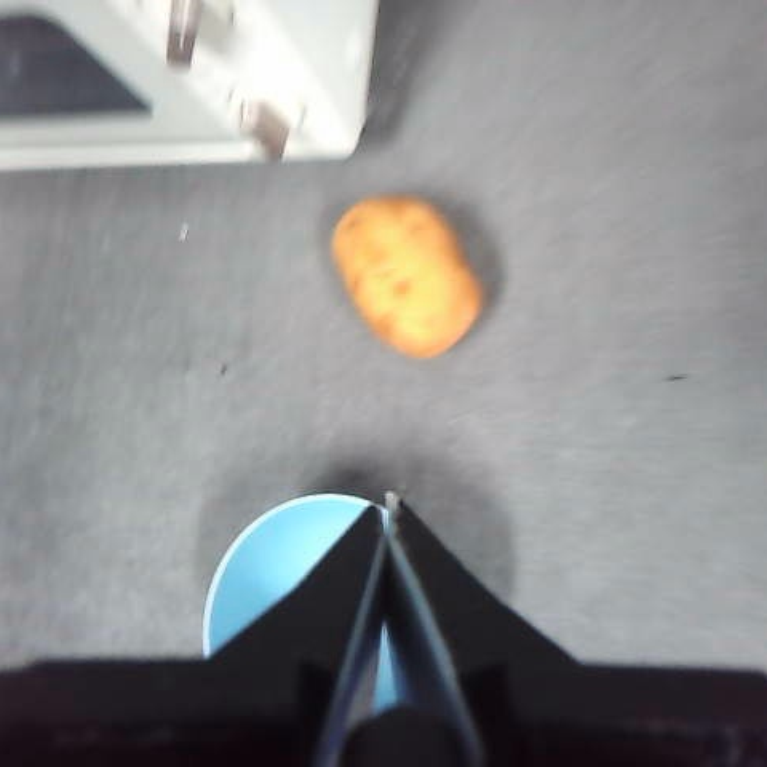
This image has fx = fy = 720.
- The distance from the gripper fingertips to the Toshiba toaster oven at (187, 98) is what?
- Approximately 0.301 m.
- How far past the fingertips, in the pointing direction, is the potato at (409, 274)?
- Approximately 0.225 m.
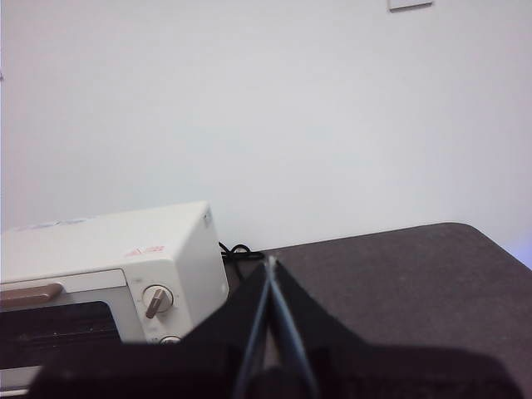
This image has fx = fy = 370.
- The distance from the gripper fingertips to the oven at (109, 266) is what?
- Approximately 0.369 m.
